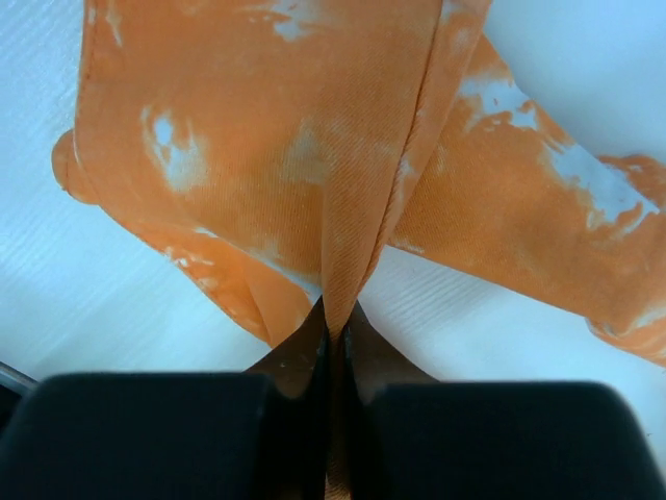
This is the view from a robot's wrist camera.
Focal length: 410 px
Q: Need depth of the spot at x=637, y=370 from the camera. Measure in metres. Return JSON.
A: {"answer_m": 0.291}
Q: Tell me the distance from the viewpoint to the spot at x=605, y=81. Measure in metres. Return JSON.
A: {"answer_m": 0.192}
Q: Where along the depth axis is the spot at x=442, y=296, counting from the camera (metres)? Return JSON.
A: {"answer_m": 0.238}
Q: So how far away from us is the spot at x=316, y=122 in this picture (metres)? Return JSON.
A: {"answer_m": 0.135}
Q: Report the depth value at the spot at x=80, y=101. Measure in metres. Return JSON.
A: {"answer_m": 0.157}
